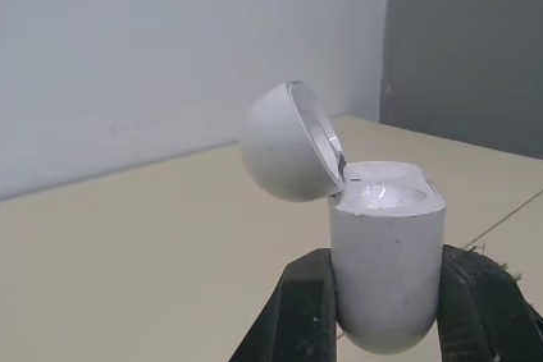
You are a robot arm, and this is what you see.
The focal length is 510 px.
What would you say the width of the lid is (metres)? 0.016
